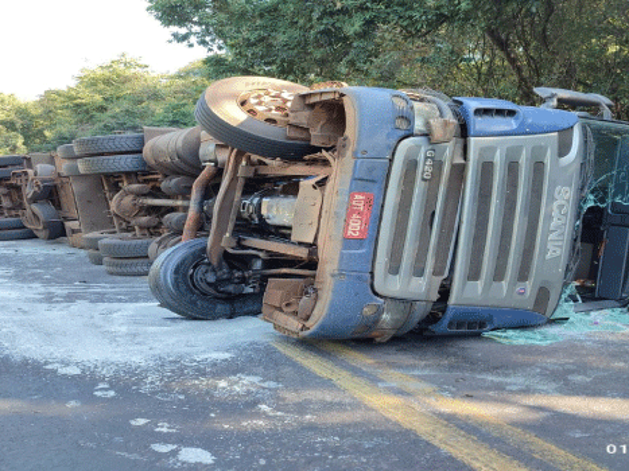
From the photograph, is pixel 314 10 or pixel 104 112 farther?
pixel 104 112

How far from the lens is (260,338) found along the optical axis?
5107 millimetres

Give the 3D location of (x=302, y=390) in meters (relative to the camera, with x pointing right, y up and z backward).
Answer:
(-0.06, -0.82, -3.94)

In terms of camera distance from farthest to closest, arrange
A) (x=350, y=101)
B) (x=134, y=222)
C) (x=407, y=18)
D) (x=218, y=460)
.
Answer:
(x=407, y=18)
(x=134, y=222)
(x=350, y=101)
(x=218, y=460)

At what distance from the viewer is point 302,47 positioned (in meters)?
14.8

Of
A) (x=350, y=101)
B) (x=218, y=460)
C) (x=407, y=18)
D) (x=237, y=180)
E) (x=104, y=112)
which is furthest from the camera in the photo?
(x=104, y=112)

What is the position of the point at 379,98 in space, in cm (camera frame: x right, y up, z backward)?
(38, 81, -443)

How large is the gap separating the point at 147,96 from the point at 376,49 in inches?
983

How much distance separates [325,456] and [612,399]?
1.63 metres

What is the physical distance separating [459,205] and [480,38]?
10752 millimetres

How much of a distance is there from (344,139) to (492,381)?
5.32ft

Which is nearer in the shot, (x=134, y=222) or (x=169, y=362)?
(x=169, y=362)

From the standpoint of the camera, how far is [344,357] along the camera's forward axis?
4626 mm

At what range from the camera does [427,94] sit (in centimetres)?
477

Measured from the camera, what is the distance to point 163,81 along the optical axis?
142ft

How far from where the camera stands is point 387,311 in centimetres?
449

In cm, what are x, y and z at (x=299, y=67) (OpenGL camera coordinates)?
(-32, 356, -1576)

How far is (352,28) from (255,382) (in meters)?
10.1

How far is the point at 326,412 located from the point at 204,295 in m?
2.30

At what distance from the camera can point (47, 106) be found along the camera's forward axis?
46331 millimetres

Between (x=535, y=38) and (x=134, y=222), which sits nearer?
(x=134, y=222)

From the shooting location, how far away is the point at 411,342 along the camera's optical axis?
4989mm

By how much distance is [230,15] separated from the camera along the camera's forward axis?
54.7 feet
